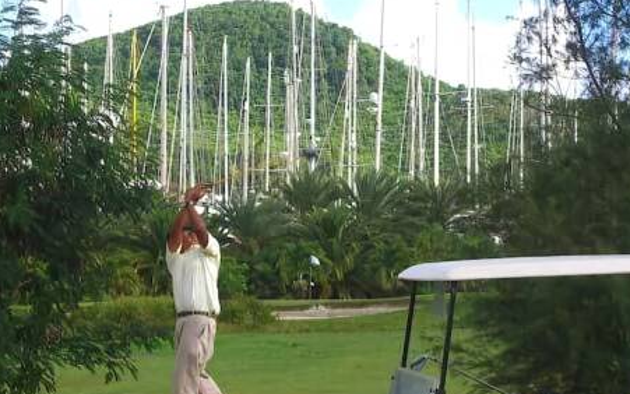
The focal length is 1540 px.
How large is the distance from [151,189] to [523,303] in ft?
15.5

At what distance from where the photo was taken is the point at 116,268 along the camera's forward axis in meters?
18.3

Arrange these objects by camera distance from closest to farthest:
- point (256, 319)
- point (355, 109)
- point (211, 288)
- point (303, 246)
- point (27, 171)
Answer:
1. point (211, 288)
2. point (27, 171)
3. point (256, 319)
4. point (303, 246)
5. point (355, 109)

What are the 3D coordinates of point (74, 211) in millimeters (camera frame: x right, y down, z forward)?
(-2614, 160, 16722)

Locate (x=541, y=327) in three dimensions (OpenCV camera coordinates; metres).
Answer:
(2.63, 1.52, 18.07)

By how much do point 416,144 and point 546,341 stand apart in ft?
201

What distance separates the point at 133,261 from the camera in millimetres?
38672

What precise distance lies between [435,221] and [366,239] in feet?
9.29

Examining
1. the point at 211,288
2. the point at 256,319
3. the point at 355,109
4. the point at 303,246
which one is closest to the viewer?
the point at 211,288

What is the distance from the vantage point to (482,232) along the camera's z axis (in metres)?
20.6

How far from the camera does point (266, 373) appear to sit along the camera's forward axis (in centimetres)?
2489

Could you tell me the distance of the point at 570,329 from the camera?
59.1 feet

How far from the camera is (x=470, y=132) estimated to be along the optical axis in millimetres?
65727

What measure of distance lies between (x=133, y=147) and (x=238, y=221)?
2932 cm

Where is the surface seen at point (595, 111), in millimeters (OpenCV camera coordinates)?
(3492, -1070, 19319)

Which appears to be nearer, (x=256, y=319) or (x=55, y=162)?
(x=55, y=162)

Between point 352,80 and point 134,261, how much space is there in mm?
37946

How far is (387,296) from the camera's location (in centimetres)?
4413

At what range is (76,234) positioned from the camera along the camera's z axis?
660 inches

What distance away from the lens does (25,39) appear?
16824 millimetres

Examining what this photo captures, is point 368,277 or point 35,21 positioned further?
point 368,277

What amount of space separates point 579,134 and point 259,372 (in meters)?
7.98

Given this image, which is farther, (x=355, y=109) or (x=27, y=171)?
(x=355, y=109)
